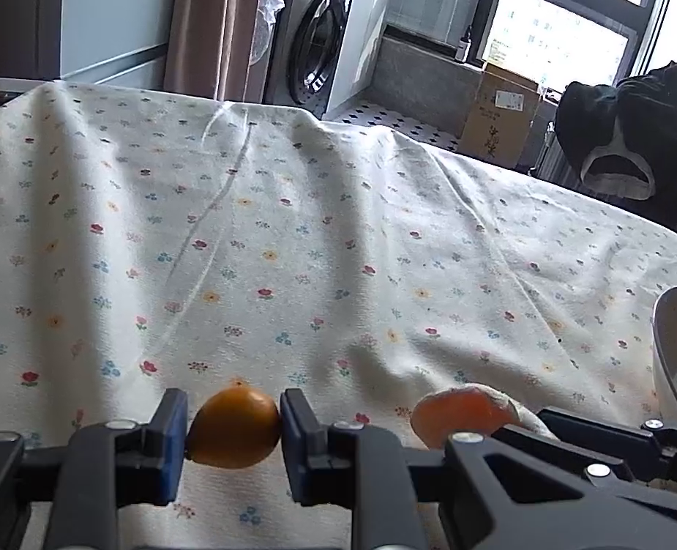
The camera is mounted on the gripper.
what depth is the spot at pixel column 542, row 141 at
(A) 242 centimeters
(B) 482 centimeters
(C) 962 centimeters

A

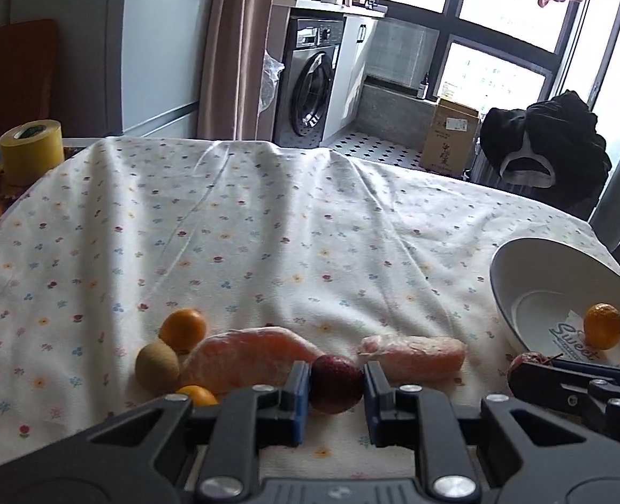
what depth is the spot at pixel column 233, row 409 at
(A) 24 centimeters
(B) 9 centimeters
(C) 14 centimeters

B

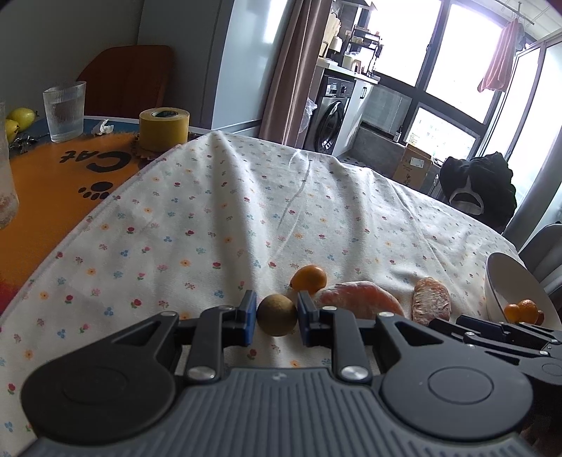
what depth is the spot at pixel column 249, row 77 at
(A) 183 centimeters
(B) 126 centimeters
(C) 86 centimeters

C

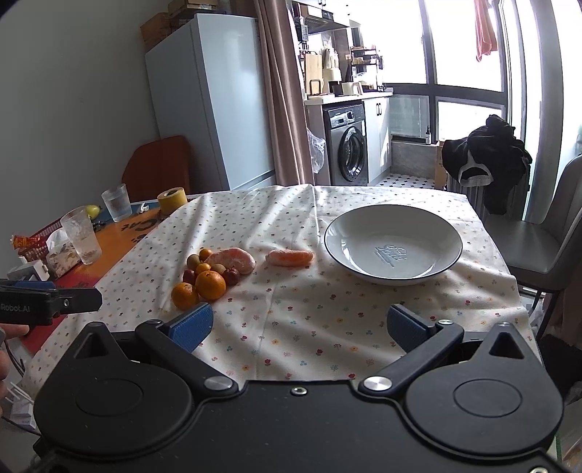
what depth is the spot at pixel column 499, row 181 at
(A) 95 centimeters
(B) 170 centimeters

A

